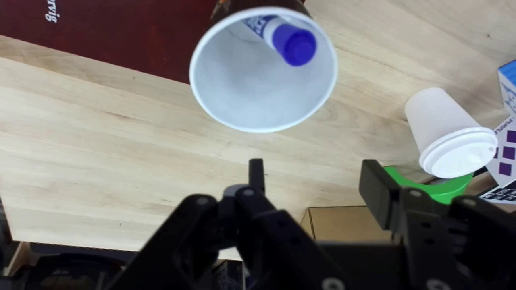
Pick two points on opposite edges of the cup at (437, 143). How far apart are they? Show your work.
Physical size ≈ 8.5 cm
Opposite edges: (420, 165), (465, 111)
Apparent size = √((465 − 420)² + (165 − 111)²) = 70 px
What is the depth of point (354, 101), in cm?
40.4
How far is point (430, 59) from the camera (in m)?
0.361
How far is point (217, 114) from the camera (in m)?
0.191
